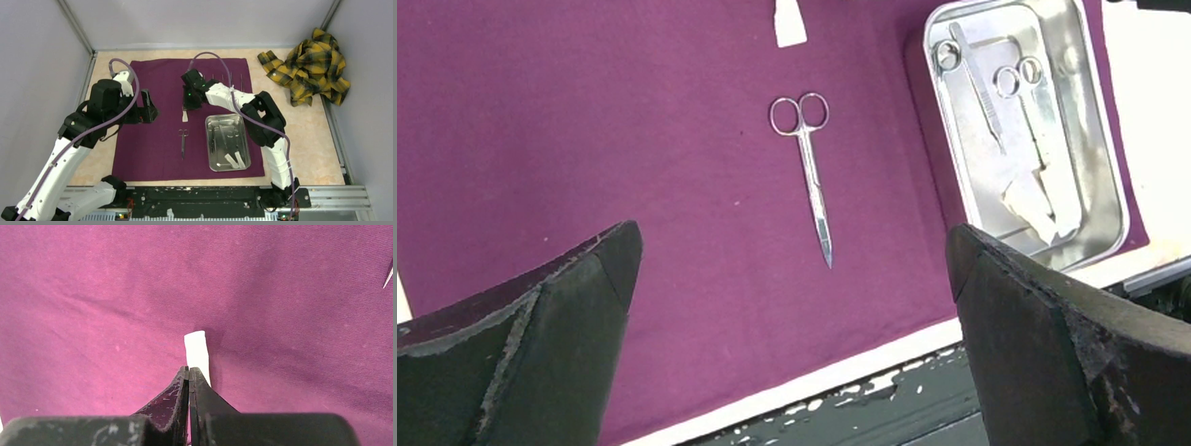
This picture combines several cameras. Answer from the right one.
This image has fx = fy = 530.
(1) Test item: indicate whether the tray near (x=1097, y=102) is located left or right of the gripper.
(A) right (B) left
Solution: A
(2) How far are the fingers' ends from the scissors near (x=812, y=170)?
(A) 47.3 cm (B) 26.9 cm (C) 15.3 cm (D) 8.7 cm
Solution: B
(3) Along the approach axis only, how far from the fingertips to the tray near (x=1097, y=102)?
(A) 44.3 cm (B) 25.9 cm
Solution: B
